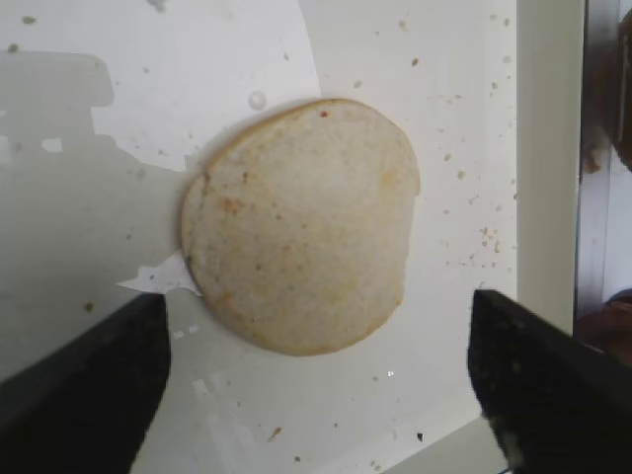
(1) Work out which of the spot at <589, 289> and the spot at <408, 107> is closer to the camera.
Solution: Going with the spot at <408, 107>.
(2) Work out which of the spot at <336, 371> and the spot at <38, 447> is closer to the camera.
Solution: Going with the spot at <38, 447>.
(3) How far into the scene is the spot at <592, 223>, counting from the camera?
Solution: Looks like 211 millimeters.
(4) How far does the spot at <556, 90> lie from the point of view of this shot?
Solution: 196 millimeters, roughly.
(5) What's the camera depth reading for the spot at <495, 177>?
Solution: The camera is 211 millimeters from the spot at <495, 177>.
